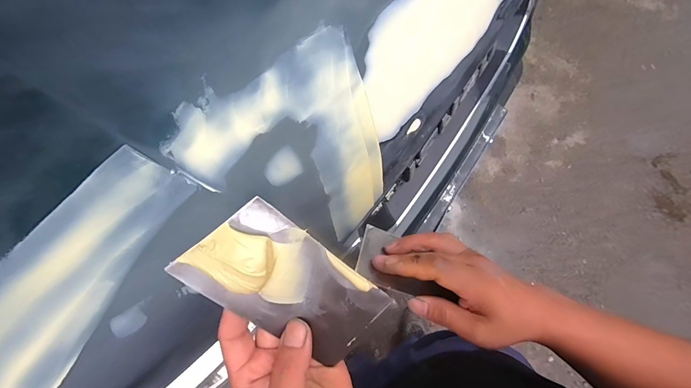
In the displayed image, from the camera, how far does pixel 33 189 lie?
298 mm

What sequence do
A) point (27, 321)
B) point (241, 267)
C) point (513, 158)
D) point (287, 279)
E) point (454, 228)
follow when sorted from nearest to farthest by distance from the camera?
point (241, 267)
point (287, 279)
point (27, 321)
point (454, 228)
point (513, 158)

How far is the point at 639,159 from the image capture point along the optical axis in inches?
59.80

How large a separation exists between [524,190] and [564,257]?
0.324 meters

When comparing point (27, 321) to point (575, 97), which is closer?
point (27, 321)

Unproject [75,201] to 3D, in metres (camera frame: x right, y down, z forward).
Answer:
(-0.254, 0.007, 0.299)

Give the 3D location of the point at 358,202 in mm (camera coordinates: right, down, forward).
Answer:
(17, 11, 394)

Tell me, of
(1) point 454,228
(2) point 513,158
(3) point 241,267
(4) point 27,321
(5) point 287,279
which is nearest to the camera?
(3) point 241,267

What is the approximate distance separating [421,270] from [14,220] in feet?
1.217

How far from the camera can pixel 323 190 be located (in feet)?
1.168

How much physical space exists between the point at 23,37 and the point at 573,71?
6.754 feet

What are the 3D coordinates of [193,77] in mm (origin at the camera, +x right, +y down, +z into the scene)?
(-154, -118, 321)

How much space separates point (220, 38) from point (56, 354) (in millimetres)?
336

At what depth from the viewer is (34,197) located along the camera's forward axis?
298 mm

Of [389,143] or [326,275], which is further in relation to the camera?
[389,143]

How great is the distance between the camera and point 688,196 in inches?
57.33

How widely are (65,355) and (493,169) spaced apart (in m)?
1.516

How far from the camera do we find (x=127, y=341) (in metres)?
0.306

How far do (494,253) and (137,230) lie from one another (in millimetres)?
1334

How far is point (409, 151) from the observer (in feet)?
1.424

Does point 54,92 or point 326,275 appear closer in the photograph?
point 326,275

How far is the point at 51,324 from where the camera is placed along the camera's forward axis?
0.935 ft

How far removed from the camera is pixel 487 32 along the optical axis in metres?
0.478
